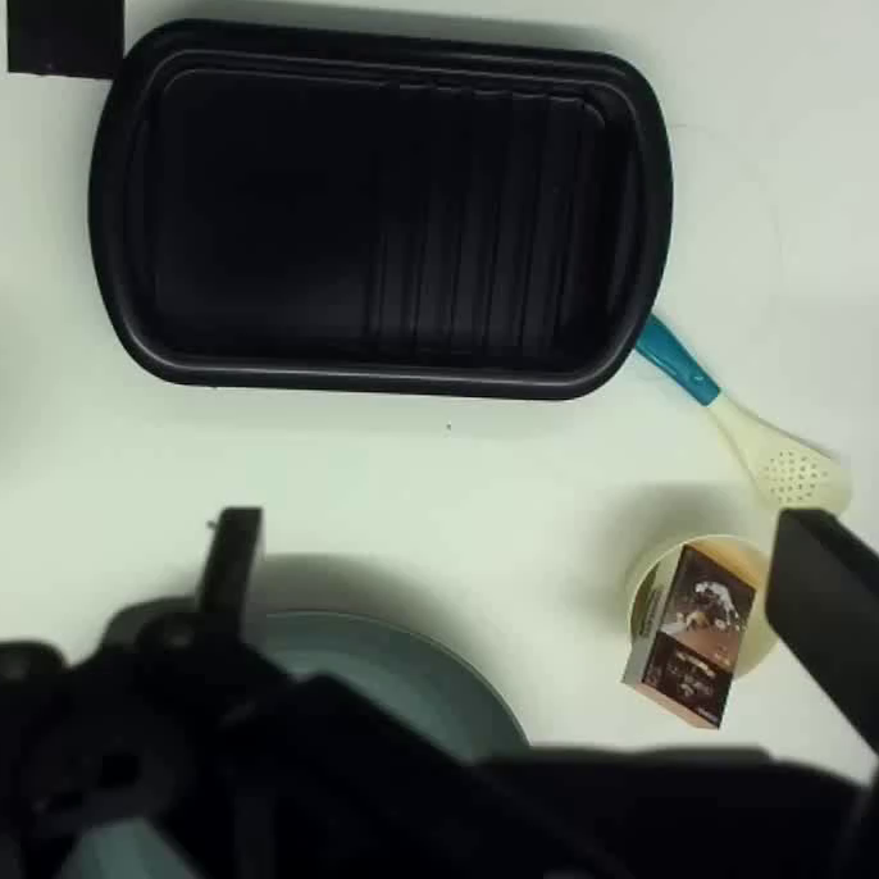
the cardboard box @ 690,633 - width: 49 mm.
the cardboard box @ 690,633 estimated length: 85 mm.
depth of the cardboard box @ 690,633: 465 mm.
the teal plate @ 410,675 depth value: 485 mm.
